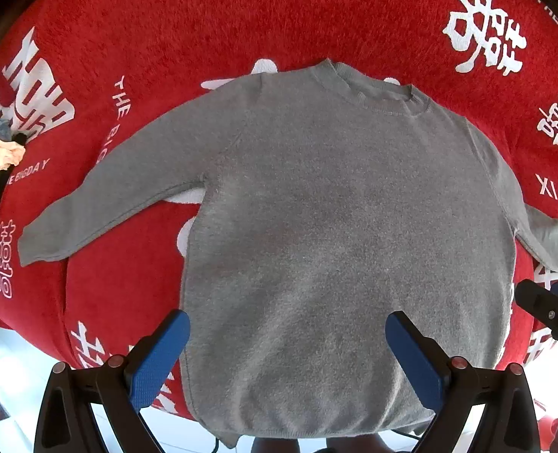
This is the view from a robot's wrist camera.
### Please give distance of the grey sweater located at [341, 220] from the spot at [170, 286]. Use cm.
18.2

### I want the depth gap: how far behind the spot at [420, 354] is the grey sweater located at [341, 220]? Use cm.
15.0

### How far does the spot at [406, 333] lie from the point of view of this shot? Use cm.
8.1

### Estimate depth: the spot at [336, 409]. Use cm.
17.9

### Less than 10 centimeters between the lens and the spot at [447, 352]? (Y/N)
N

